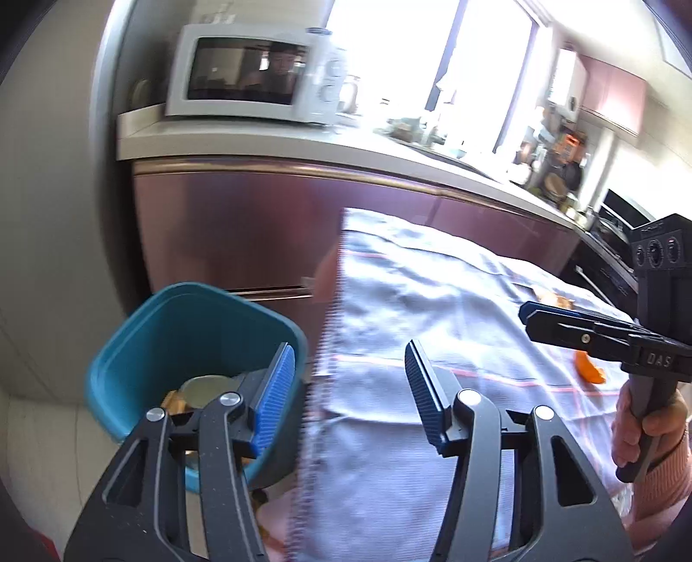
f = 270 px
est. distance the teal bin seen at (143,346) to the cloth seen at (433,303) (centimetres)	31.1
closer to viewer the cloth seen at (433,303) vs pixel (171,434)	pixel (171,434)
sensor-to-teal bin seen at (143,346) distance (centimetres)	21.4
